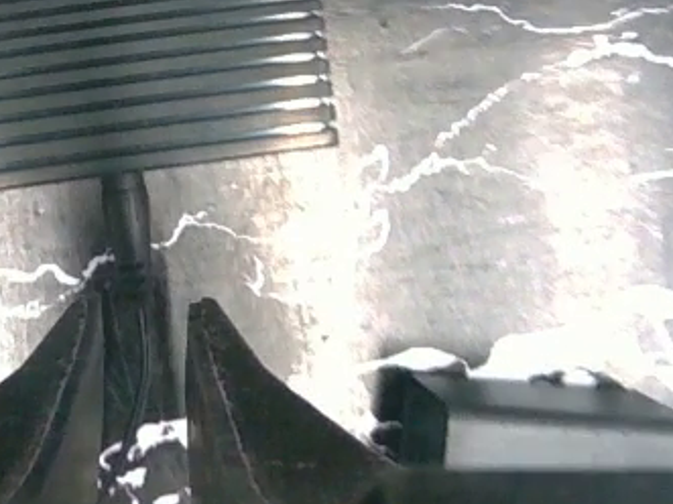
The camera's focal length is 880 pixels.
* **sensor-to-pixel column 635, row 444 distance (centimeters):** 18
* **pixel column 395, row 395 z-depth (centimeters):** 19
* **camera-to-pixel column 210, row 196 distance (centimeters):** 18
